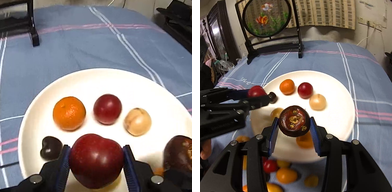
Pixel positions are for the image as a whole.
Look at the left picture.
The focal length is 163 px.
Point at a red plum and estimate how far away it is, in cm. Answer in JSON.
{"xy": [107, 108], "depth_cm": 21.5}
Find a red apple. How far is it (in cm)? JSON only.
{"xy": [96, 161], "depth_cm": 9.8}
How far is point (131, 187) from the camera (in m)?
0.084
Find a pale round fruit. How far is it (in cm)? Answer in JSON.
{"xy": [137, 122], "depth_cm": 21.8}
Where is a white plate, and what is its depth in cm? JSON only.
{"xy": [164, 98], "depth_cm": 26.1}
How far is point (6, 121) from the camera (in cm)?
21.7
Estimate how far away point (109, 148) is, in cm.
10.4
